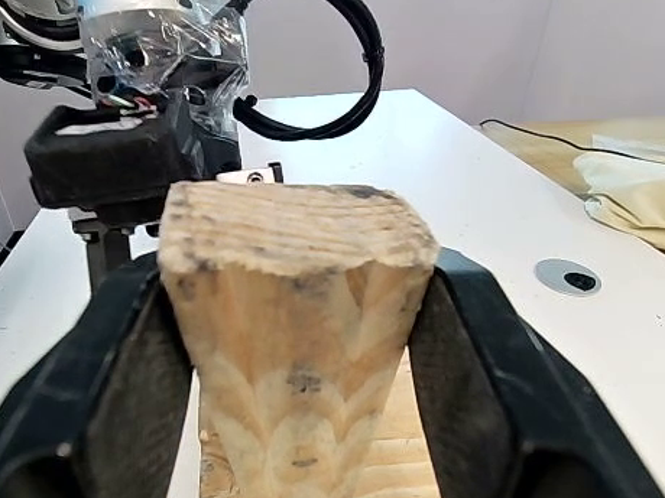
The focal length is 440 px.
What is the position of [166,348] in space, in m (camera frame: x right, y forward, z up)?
(-0.027, 0.070, -0.016)

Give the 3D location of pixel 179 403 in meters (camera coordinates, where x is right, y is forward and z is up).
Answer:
(-0.027, 0.076, -0.027)

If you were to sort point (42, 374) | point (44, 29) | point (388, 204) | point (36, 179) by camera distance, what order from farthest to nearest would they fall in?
point (44, 29)
point (36, 179)
point (388, 204)
point (42, 374)

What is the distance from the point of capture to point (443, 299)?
0.07 metres

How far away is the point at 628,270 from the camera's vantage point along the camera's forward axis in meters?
0.47

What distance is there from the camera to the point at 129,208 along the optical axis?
14.7 centimetres

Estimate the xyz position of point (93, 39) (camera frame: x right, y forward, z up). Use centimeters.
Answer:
(-9.9, 17.2, 8.7)

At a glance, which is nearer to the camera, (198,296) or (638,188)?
(198,296)

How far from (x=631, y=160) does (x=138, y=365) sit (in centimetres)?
64.9

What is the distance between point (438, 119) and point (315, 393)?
2.822 ft

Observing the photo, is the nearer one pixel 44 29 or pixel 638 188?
pixel 44 29

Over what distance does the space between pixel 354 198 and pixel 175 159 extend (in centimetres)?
7.3

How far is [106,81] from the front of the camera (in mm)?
166

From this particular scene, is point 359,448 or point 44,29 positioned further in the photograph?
point 44,29

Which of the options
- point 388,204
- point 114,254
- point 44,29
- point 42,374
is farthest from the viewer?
point 44,29

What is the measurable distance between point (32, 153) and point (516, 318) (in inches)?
5.20

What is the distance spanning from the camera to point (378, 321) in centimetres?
7.6

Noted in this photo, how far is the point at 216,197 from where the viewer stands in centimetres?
8.0

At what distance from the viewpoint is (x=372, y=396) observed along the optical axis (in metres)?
0.09

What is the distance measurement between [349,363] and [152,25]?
16.4 centimetres

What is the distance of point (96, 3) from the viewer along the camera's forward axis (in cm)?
17.0

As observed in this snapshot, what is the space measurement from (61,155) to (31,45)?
20.2cm

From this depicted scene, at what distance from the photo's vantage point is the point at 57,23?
239 mm
